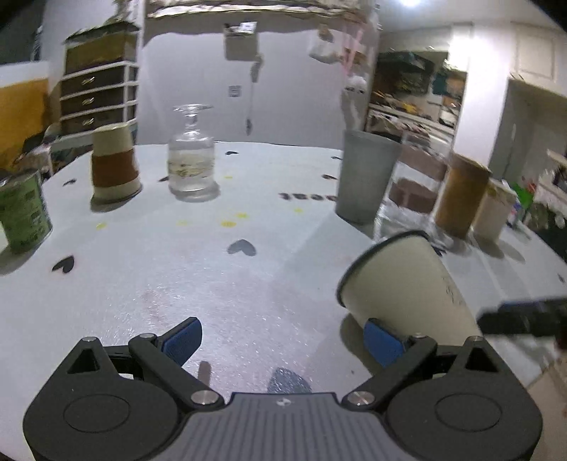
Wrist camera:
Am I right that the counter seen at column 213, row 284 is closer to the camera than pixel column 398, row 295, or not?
No.
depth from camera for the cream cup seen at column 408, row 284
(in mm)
The camera is 139 mm from the cream cup seen at column 408, row 284.
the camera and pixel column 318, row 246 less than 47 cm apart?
Yes.
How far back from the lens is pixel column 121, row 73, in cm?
About 69.1 cm from the camera.
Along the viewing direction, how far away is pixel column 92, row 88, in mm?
That's 675 mm.
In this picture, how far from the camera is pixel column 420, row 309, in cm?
It's 13.3 cm away.
